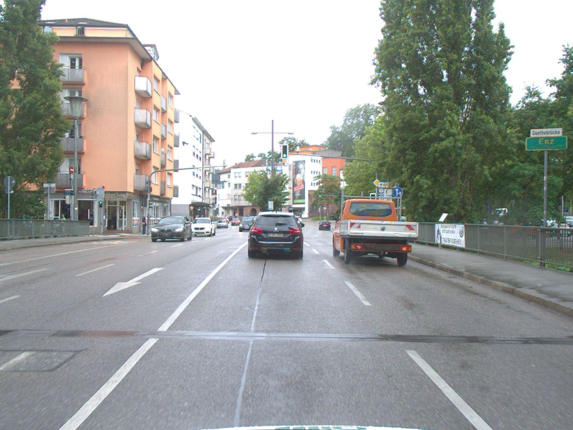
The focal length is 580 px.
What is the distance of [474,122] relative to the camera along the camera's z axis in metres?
37.2

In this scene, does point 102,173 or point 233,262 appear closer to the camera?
point 233,262

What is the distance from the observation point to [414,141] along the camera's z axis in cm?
3918

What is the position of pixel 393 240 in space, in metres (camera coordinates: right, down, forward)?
(3.29, 0.75, 17.70)

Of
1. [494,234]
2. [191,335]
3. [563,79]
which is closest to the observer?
[191,335]

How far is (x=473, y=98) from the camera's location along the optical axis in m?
36.7

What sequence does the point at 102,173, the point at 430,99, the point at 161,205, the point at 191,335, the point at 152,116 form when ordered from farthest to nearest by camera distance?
the point at 161,205 > the point at 152,116 > the point at 102,173 > the point at 430,99 > the point at 191,335

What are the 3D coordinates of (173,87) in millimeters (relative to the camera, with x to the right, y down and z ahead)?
(-13073, -14029, 66629)

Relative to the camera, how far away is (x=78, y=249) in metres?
21.9

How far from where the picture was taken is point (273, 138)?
63.5 m

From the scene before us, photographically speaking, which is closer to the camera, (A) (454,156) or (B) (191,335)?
(B) (191,335)

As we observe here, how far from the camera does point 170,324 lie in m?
7.59

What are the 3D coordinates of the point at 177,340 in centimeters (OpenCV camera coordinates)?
(-128, 141, 681)

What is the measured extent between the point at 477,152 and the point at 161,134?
1365 inches

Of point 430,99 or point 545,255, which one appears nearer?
point 545,255

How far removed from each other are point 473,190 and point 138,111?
3039 centimetres

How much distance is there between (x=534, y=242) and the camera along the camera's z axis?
15.8 meters

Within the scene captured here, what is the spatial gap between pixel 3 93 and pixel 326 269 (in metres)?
32.5

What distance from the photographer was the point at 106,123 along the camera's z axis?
50569mm

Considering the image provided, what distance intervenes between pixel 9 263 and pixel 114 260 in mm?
2716

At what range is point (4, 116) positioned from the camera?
36646mm

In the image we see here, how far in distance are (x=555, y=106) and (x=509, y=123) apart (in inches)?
185

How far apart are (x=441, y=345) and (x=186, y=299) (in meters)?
4.42
